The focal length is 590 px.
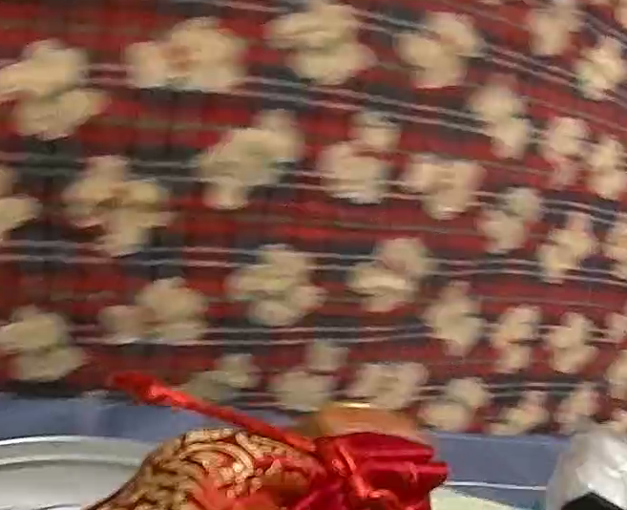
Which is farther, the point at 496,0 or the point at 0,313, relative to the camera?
the point at 496,0

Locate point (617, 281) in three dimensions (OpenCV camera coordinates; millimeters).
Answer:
(376, 3, 653)

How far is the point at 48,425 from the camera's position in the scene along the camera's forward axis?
0.397 metres

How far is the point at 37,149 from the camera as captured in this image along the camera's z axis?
1.239ft

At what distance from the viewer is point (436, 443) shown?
558mm

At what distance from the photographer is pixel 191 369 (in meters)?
0.476

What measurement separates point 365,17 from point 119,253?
274 millimetres

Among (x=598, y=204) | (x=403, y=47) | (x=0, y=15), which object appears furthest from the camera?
(x=598, y=204)

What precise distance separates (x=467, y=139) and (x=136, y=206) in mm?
298

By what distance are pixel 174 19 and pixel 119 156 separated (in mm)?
111

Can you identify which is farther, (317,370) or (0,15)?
(317,370)

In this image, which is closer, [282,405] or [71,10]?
[71,10]

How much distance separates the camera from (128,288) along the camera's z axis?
1.419 ft

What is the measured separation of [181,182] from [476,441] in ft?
1.331

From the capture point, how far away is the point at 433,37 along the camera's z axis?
47.7 cm

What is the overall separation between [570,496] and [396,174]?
385mm

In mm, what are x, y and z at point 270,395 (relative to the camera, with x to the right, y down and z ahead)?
(-38, 127, 515)

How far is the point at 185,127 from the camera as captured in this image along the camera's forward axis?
0.416 meters

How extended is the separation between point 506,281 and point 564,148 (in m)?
0.158

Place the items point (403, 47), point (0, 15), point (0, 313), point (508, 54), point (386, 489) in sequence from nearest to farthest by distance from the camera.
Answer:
point (386, 489), point (0, 15), point (0, 313), point (403, 47), point (508, 54)

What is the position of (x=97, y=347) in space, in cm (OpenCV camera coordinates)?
(-17.1, 7.0, 43.6)

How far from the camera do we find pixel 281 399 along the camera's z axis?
522mm

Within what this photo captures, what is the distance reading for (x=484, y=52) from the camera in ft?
1.646
